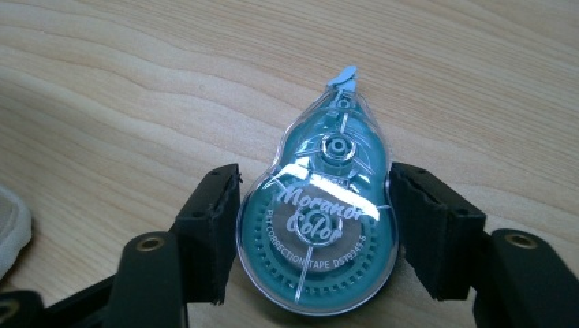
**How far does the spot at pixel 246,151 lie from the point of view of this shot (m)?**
I'd estimate 0.121 metres.

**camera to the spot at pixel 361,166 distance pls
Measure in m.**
0.090 metres or so.

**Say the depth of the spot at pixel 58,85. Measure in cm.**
It's 13.5 centimetres away.

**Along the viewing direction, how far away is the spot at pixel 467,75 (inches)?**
The spot at pixel 467,75 sits about 5.4 inches away.

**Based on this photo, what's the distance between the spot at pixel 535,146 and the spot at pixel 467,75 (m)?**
My estimate is 0.042 metres.

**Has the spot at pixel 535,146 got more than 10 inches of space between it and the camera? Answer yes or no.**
no

